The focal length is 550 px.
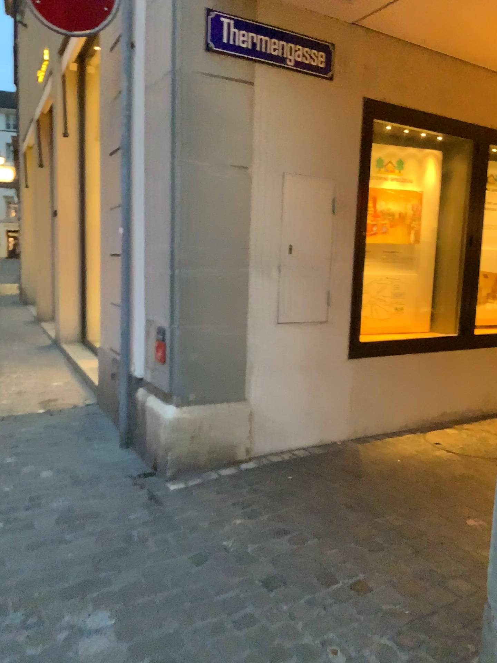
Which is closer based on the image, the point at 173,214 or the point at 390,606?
the point at 390,606

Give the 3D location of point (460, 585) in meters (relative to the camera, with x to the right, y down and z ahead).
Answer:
(0.80, 0.97, 2.05)

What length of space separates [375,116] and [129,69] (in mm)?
1592

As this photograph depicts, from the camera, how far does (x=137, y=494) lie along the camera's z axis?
112 inches

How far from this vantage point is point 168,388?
3.08 m

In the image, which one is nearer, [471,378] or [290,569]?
[290,569]

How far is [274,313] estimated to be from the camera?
3.35m

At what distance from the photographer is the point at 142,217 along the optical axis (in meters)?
3.28

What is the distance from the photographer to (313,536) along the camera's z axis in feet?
7.89

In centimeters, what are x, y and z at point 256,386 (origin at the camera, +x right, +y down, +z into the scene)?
(5, 38, 335)

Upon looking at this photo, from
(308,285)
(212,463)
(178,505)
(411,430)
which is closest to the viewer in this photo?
(178,505)

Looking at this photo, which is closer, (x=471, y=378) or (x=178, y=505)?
(x=178, y=505)

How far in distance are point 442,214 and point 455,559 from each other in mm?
2767

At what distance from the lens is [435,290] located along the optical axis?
4320mm

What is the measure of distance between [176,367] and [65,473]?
34.2 inches

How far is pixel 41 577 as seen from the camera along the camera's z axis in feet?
6.94

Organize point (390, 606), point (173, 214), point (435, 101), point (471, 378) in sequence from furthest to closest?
1. point (471, 378)
2. point (435, 101)
3. point (173, 214)
4. point (390, 606)

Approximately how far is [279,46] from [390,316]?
215 centimetres

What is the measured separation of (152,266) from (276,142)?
3.36 ft

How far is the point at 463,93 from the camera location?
397cm

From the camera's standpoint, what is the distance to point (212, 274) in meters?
3.09

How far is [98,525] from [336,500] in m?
1.16

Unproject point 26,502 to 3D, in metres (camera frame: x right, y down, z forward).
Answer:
(-1.10, 0.88, 2.73)
